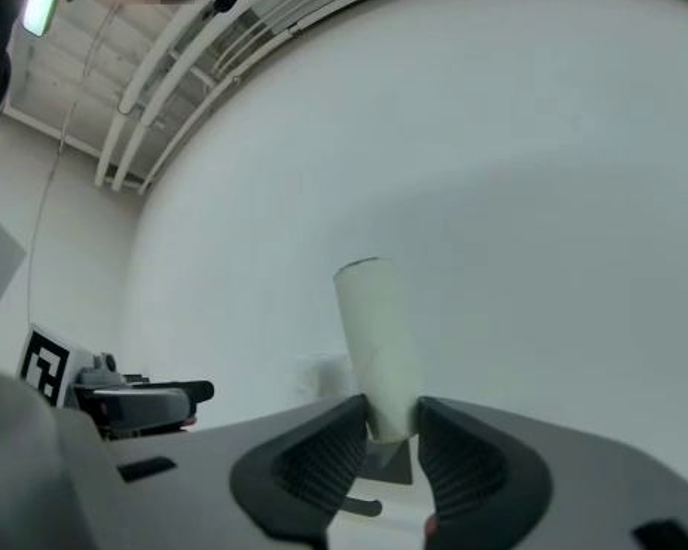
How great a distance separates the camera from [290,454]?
2.51 inches

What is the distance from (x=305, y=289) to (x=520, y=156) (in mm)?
386

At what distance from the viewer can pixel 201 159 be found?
0.900m

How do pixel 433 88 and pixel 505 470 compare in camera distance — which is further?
pixel 433 88

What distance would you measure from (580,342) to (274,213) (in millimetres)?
552

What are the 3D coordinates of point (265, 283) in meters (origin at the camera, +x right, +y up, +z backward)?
(-0.154, -0.015, -0.441)

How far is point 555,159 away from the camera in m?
0.199

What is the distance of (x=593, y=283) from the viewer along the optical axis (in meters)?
0.154

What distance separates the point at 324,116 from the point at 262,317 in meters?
0.460

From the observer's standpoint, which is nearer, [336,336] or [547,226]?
[547,226]

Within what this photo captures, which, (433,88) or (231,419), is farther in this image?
(231,419)

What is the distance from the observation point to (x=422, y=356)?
249mm

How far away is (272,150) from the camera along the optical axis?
55.1 centimetres

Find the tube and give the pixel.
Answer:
(378,341)

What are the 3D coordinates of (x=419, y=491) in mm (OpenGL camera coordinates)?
(84, -284, -209)

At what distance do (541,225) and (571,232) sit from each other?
0.038 metres

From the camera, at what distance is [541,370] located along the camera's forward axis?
0.561ft

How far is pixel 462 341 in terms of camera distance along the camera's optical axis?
0.748ft
